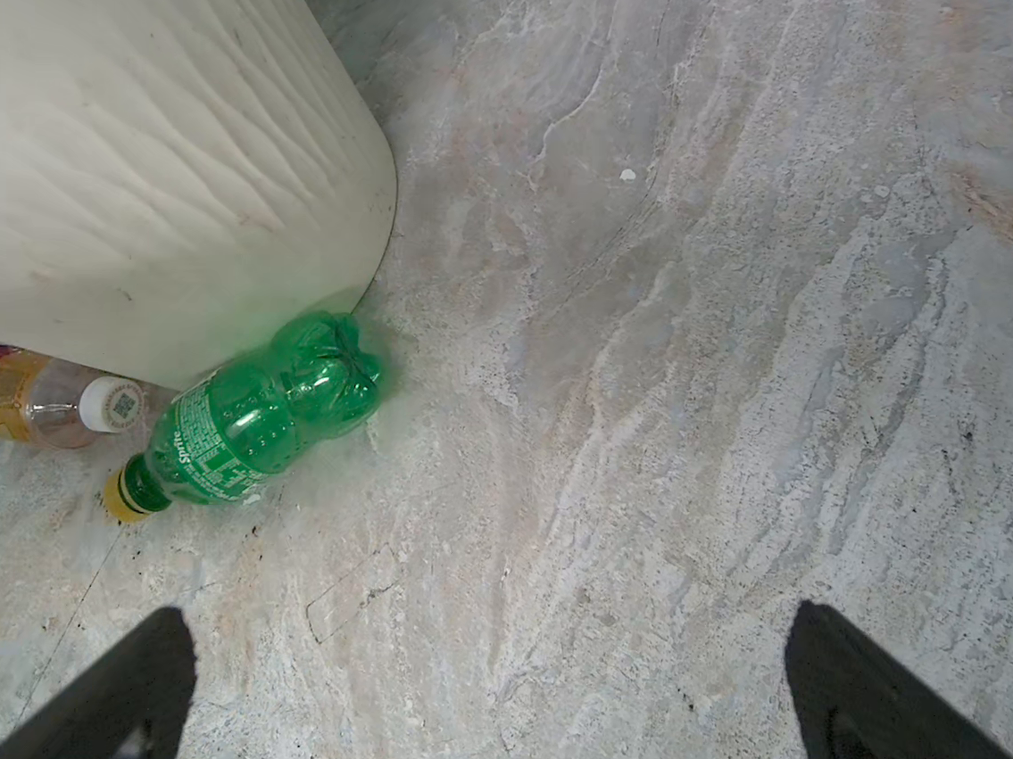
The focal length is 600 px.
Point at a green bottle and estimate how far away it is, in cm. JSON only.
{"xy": [294, 391], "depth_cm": 29.2}
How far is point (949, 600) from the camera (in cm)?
22.6
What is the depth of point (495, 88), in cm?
39.8
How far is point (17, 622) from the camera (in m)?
0.361
